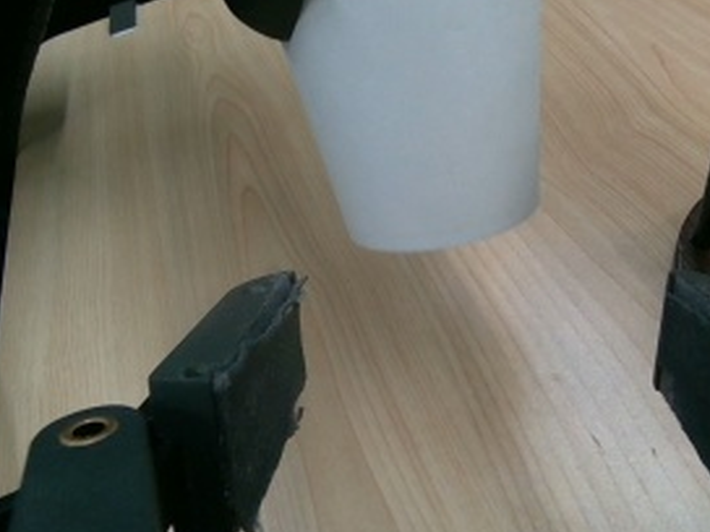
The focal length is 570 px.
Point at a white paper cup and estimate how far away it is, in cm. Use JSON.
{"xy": [413, 45], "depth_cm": 11.3}
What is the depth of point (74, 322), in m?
0.25
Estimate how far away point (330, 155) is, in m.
0.14
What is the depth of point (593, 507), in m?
0.17
